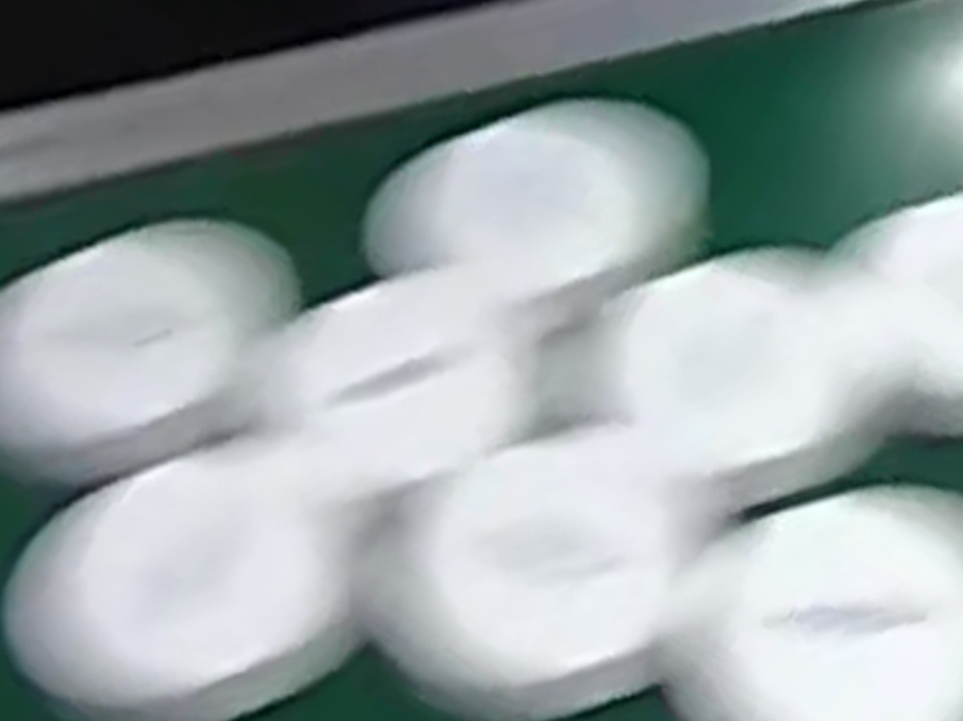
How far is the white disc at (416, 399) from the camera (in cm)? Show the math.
Opposite edges: (261, 386), (536, 386)
Real size ≈ 7.8 cm
Size in pixels = 536 - 261 = 275 px
Focal length ≈ 2010 px
Distance from the camera = focal length * real size / size in pixels = 2010 * 7.8 / 275 = 57.0 cm
